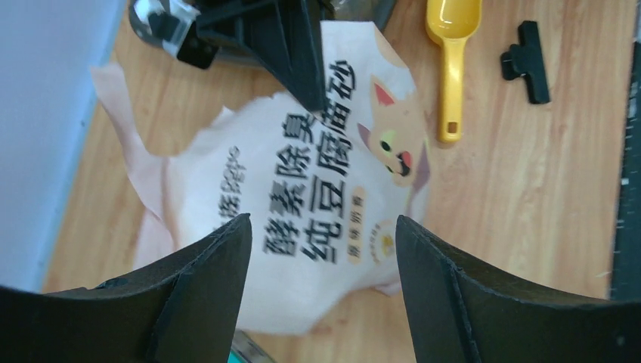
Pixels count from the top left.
fingertip plane to the yellow scoop seen at (453,17):
0.303 meters.
end effector to the bag seen at (326,173) axial:
0.071 meters.
